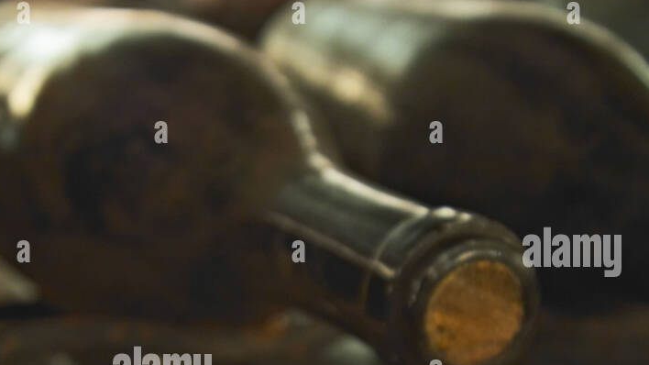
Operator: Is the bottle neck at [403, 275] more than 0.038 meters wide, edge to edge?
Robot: No
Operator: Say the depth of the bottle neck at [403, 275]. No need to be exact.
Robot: 0.29 meters, roughly.
